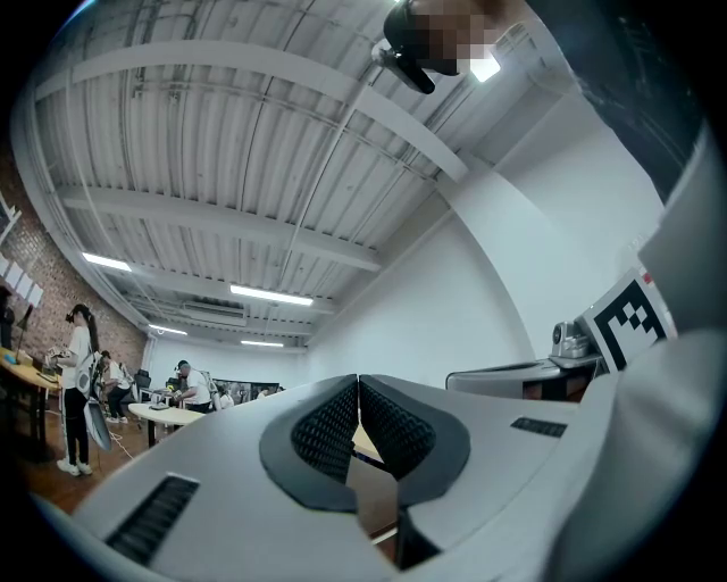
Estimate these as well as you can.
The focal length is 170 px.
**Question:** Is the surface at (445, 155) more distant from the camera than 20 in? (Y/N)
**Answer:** Y

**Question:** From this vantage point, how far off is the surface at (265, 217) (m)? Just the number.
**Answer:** 1.916

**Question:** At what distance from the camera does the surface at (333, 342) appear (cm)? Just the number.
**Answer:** 398.8

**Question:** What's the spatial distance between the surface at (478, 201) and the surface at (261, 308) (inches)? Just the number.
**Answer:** 187.4

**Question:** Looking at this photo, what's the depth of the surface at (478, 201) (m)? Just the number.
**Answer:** 1.316

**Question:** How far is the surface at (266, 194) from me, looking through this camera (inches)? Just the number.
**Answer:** 66.7

